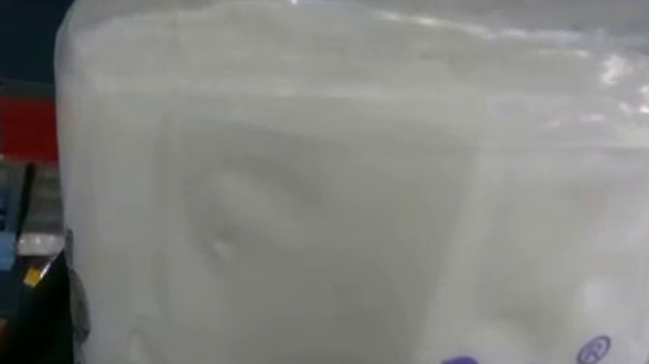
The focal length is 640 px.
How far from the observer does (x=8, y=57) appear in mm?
353

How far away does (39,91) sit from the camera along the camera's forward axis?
34.6 cm

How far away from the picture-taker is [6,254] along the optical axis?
66.9 cm

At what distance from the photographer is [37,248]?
67.9cm

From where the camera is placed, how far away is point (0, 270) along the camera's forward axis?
2.212 feet

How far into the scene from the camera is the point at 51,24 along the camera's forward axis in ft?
1.225

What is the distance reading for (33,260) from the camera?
0.679 m
